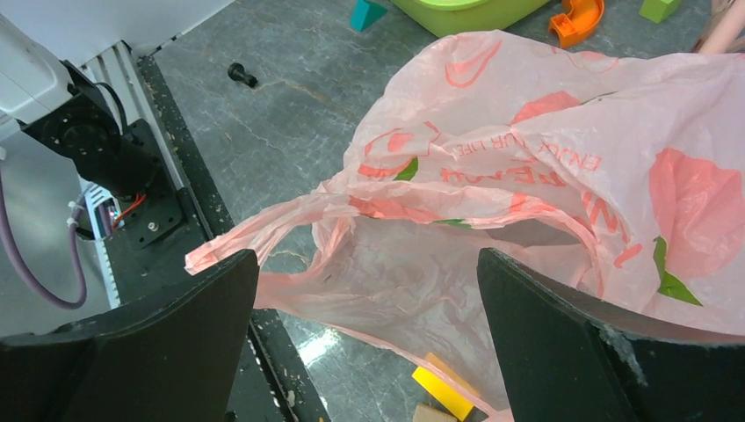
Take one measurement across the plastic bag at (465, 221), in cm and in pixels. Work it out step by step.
Real span ≈ 30.1 cm
Opposite edges: (465, 33), (465, 395)
Span in the image = 395 - 33 = 362 px
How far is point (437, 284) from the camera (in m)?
0.320
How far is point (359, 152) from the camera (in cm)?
32.3
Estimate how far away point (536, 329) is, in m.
0.098
